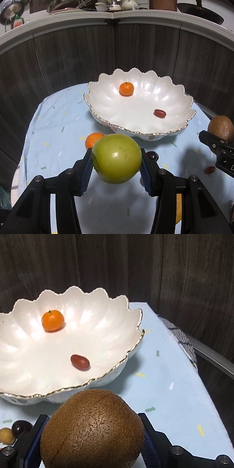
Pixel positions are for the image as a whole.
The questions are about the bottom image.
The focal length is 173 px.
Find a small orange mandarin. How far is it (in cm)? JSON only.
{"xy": [52, 320], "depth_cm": 32.1}
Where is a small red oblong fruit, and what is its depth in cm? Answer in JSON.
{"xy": [80, 362], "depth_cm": 25.0}
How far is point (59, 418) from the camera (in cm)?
8.4
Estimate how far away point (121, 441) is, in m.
0.073
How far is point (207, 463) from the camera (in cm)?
6.2
